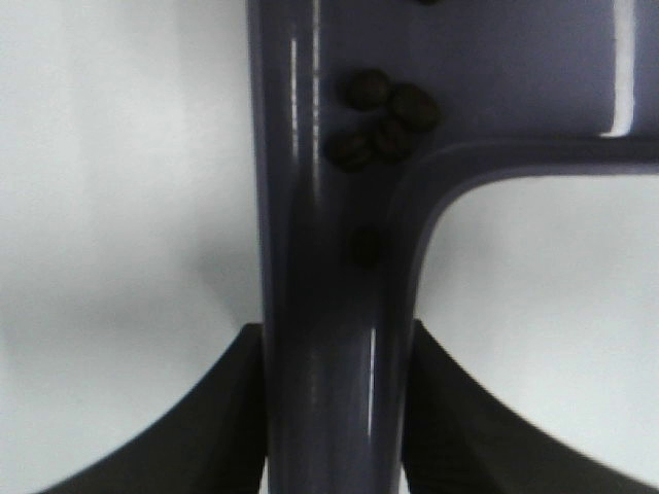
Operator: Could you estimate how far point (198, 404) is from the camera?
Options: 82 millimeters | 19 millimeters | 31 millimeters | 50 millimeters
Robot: 82 millimeters
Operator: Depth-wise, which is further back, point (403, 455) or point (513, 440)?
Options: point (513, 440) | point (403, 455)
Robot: point (403, 455)
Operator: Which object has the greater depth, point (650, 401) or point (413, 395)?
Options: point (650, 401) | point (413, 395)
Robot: point (650, 401)
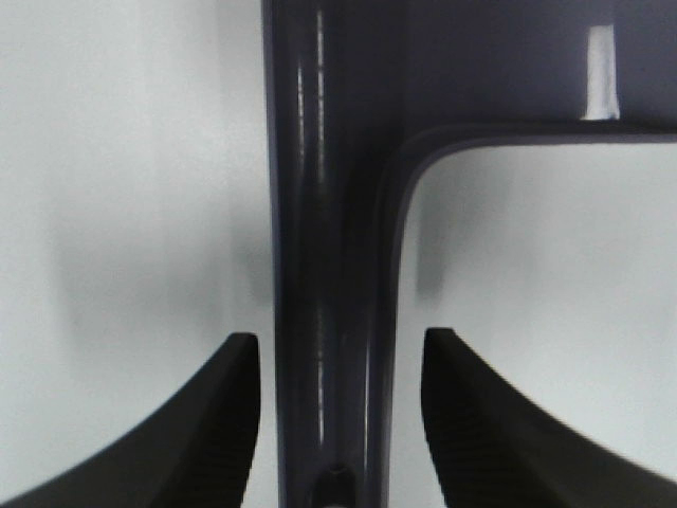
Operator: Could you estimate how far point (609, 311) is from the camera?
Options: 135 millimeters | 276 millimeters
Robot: 135 millimeters
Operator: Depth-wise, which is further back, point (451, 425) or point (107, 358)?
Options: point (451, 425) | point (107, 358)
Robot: point (107, 358)
